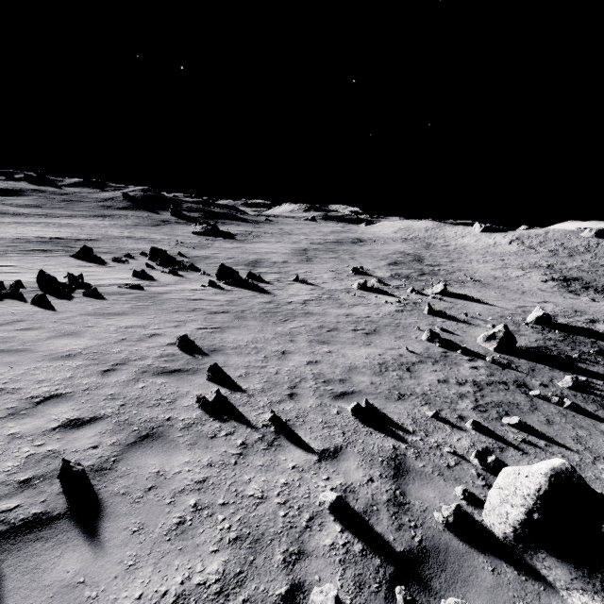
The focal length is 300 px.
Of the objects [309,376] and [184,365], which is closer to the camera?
[184,365]

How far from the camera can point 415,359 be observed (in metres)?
11.1

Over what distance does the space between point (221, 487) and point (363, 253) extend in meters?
48.1

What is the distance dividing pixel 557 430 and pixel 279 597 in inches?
319

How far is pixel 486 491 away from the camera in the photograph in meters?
4.90

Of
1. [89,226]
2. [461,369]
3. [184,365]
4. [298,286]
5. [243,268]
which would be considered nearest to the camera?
[184,365]

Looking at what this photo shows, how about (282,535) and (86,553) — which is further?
(282,535)

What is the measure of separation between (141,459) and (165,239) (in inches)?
1841

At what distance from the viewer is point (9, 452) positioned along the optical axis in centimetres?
404

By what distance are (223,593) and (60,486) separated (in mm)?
2381

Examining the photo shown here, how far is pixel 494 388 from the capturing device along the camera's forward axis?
9.59 meters

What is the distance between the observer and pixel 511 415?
26.1ft

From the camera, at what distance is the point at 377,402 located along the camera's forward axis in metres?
7.34

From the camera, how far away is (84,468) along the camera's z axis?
384 cm

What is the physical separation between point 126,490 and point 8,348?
605 centimetres

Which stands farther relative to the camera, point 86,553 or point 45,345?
point 45,345

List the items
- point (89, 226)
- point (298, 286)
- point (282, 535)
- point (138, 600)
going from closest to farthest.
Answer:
point (138, 600)
point (282, 535)
point (298, 286)
point (89, 226)

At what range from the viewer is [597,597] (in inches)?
127

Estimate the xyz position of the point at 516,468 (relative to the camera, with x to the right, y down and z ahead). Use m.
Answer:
(2.87, 2.23, 4.04)

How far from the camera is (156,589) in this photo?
278 cm

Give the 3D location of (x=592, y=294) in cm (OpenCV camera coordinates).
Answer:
(3117, -76, 3244)

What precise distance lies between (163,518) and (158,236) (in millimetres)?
51612

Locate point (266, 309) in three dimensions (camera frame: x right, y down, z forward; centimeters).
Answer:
(-180, 36, 1534)
